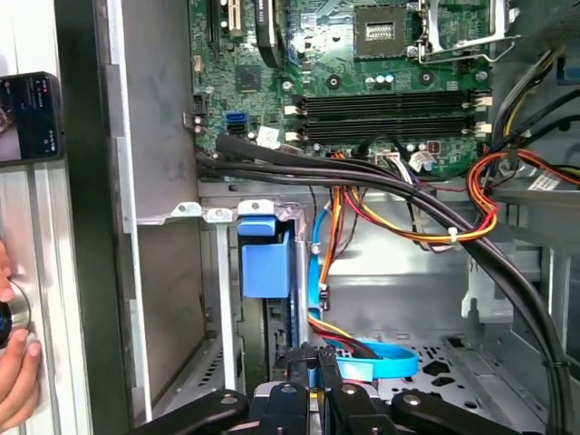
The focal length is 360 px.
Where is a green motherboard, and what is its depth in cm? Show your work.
Pixel: (349, 49)
Edge pixels: (193, 69), (469, 92)
Apparent span = sqrt((469 - 193)^2 + (92 - 69)^2) = 277 px
Actual span: about 22.6 cm
Depth = focal length * actual span / apparent span = 360 * 22.6 / 277 = 29.4 cm
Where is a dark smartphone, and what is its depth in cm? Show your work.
Pixel: (31, 133)
Edge pixels: (31, 73), (31, 162)
Apparent span = 162 - 73 = 89 px
Actual span: about 8.1 cm
Depth = focal length * actual span / apparent span = 360 * 8.1 / 89 = 32.8 cm
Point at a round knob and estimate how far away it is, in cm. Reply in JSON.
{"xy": [14, 313], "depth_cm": 35.8}
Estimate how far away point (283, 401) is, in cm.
10.5
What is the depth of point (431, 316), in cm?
32.6
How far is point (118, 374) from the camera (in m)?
0.17
